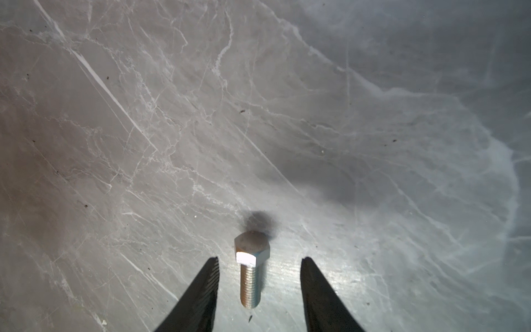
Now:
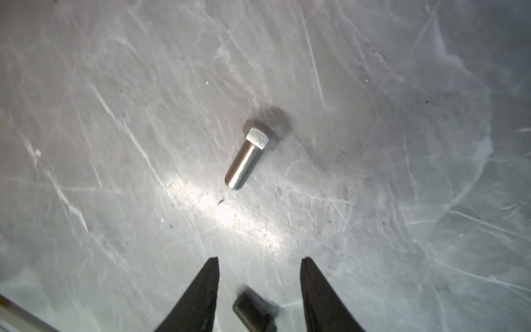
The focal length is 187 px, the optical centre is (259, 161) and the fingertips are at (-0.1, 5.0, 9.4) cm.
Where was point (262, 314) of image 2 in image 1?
out of view
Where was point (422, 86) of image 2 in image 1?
[380, 129]
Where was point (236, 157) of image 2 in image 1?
[241, 280]
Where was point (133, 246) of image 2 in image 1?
out of view
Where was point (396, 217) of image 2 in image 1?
[443, 271]
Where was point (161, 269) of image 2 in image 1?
out of view
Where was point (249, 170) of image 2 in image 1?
[258, 284]
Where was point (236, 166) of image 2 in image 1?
[244, 287]
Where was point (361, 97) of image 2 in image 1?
[326, 167]
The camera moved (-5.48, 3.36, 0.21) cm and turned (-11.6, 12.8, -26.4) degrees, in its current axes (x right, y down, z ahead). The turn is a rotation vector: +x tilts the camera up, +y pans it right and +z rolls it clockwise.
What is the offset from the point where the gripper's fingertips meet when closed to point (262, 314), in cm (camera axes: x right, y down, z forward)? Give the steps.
Same point in image 1: out of view, so can't triangulate
Depth: about 17.5 cm
Right of the camera: about 0.2 cm
Down from the camera: about 13.5 cm
Offset = (right, down, depth) - fingertips = (0.2, 13.5, 17.5) - (-0.1, 5.0, 9.4) = (0.3, 8.5, 8.1) cm
Between the fingers? no
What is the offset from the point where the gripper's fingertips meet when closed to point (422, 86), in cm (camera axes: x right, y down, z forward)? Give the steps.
Same point in image 1: (380, 129)
Lens distortion: small
With the camera's turn undone = (380, 129) rotated by (11.6, -12.8, 26.4) degrees = (340, 140)
Shift in x = 340 - 422 = -82 px
Pixels from centre = 340 - 259 = 81 px
Depth = (focal length * move right - pixels from centre * move ahead) / shift = (187 * (-5.48) - 81 * 0.21) / (-82) = (-1024.76 - 17.01) / (-82) = -1041.77 / (-82) = 12.7 cm
Right of the camera: about 11.2 cm
Down from the camera: about -4.8 cm
Offset = (right, down, depth) - fingertips = (11.2, -4.8, 12.7) - (-0.1, 5.0, 9.4) = (11.3, -9.8, 3.3) cm
Between the fingers? no
